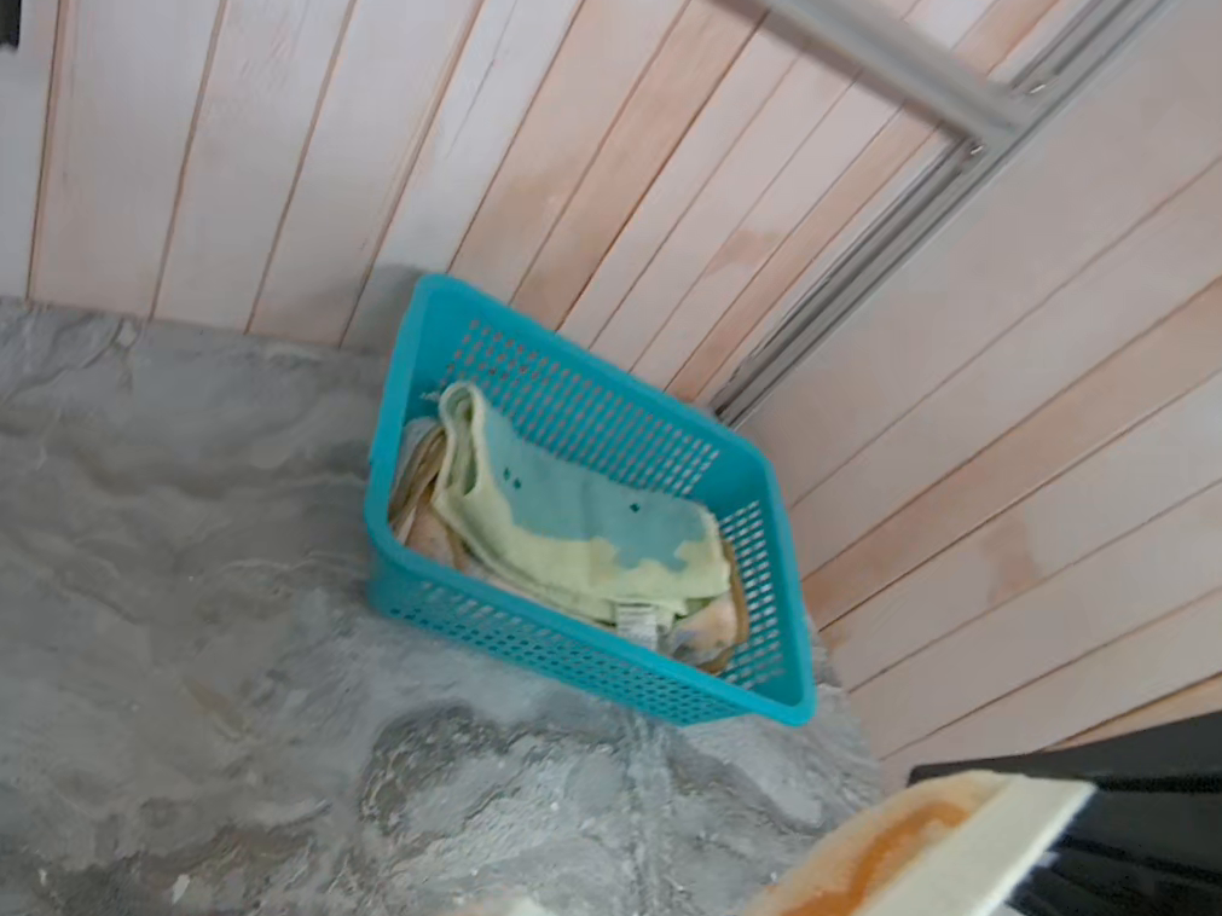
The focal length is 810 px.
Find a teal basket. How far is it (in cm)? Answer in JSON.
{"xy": [580, 410], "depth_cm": 68.2}
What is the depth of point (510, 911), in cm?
9.4
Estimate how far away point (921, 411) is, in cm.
80.1
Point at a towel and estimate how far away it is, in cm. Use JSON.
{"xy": [604, 546], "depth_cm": 63.7}
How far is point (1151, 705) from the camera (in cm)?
66.3
